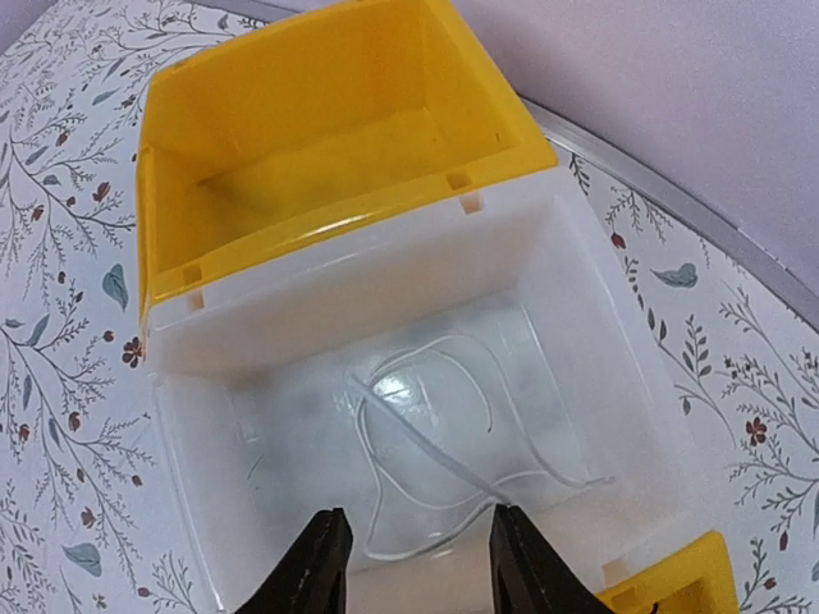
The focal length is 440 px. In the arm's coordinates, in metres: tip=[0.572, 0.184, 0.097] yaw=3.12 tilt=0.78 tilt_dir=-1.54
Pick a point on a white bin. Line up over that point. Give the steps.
White bin: at (604, 349)
Going straight down, the gripper lands at: (427, 495)
Gap right in the picture: about 0.058 m
Gap up in the picture: about 0.045 m
Picture right, in the arm's axes = (cos(yaw), sin(yaw)) = (cos(3.12), sin(3.12)) = (-1.000, 0.022)
Picture up, in the arm's axes = (-sin(yaw), cos(yaw)) = (-0.022, -1.000)
Move = gap right * picture right + gap up * picture up = 0.058 * (-1.000, 0.022) + 0.045 * (-0.022, -1.000) = (-0.059, -0.044) m
Goal = tip + move = (0.572, 0.184) + (-0.059, -0.044) = (0.513, 0.140) m
Distance to move = sqrt((-0.059)^2 + (-0.044)^2) = 0.074 m
Lined up before the move (within 0.02 m)? 0.074 >= 0.02, so no
